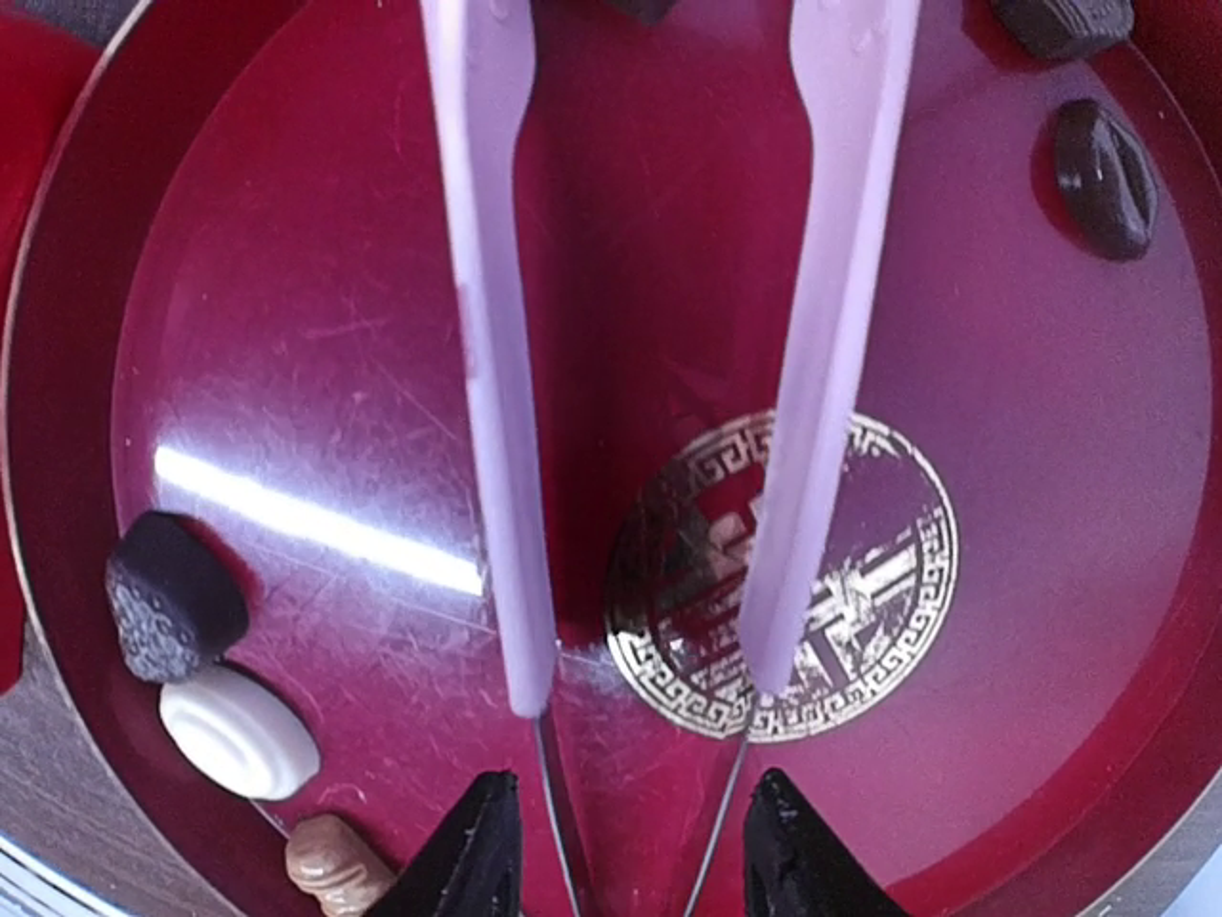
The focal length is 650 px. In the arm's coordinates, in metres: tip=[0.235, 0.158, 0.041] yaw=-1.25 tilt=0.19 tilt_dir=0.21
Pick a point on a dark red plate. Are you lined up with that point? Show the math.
Dark red plate: pixel (999, 702)
Going straight down, the gripper lands at: (627, 699)
Error right in the picture ≈ 0.087 m
Error up in the picture ≈ -0.013 m
Picture right, in the arm's axes = (cos(yaw), sin(yaw)) = (cos(-1.25), sin(-1.25)) = (0.315, -0.949)
Picture up, in the arm's axes = (-sin(yaw), cos(yaw)) = (0.949, 0.315)
Move = error right × picture right + error up × picture up = 0.087 × (0.315, -0.949) + (-0.013) × (0.949, 0.315) = (0.015, -0.087) m
Target = tip + move = (0.235, 0.158) + (0.015, -0.087) = (0.250, 0.071) m
Length of the move = √(0.015² + (-0.087)²) = 0.088 m
Lined up (within 0.02 m)? 0.088 ≥ 0.02, so no
